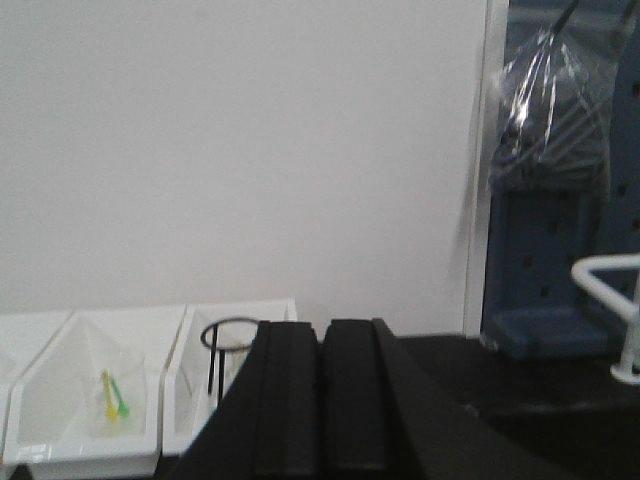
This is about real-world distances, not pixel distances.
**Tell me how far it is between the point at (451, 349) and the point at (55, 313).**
roughly 61.2 centimetres

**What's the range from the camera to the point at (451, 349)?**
I'd estimate 82.0 centimetres.

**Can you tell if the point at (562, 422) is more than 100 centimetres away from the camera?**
No

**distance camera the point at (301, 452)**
Looks like 7.3 centimetres.

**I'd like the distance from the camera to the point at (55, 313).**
Looks like 72.7 centimetres.

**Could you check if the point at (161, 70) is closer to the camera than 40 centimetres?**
No

